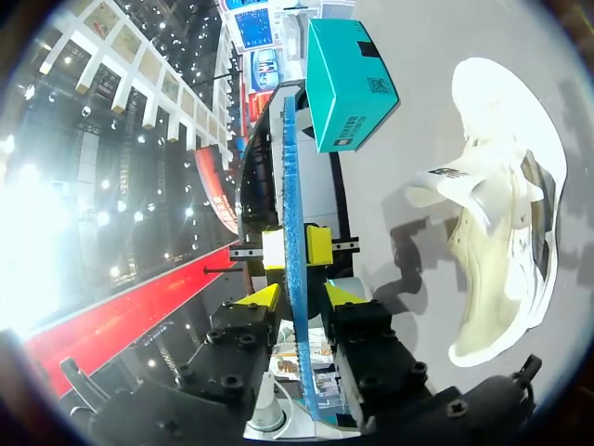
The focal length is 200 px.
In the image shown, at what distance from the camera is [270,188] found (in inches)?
106.31

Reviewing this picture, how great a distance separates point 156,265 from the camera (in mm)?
4106

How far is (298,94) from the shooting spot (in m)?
2.54

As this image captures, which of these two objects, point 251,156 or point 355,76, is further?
point 251,156

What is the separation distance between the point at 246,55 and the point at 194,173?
4735 millimetres

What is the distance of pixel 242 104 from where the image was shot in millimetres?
5669

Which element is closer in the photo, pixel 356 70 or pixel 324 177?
pixel 356 70

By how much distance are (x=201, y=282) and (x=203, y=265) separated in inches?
22.03

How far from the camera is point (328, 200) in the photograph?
8.403 ft

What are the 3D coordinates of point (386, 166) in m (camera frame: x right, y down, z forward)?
(0.218, -0.120, 0.462)

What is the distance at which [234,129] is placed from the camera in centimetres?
579.0

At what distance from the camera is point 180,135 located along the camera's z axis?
496.6cm

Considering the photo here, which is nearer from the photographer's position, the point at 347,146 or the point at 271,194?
the point at 347,146

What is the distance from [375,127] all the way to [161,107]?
640.2 centimetres

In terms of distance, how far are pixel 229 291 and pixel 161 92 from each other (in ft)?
21.69

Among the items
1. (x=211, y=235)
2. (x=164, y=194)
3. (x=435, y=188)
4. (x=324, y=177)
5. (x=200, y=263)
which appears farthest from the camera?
(x=211, y=235)

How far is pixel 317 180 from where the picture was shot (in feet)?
8.38

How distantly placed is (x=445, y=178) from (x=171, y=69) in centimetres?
745.1

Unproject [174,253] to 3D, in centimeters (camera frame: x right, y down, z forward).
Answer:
(-363.9, 113.4, 475.1)

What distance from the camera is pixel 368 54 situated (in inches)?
12.47

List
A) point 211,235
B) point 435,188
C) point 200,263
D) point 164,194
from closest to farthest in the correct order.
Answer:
point 435,188
point 164,194
point 200,263
point 211,235

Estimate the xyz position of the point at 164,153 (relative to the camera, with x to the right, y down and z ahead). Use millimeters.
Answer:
(-3975, -1744, 4535)

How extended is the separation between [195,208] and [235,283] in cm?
267.9
